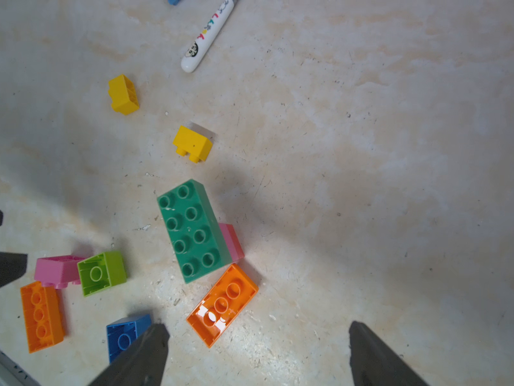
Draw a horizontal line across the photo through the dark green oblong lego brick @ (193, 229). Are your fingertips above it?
no
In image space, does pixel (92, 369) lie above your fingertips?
no
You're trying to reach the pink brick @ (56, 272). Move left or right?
left
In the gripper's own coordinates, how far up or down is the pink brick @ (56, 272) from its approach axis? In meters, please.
0.054 m down
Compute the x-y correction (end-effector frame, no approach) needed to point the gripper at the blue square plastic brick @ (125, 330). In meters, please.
0.126 m left / 0.099 m down
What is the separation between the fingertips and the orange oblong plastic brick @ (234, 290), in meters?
0.101 m
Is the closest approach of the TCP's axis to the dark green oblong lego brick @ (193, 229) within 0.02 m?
no
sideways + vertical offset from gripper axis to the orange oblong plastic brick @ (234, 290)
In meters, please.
0.023 m left / 0.061 m down
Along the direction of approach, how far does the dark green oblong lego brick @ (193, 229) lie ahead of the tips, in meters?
0.068 m
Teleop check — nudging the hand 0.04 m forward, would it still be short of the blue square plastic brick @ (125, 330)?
yes
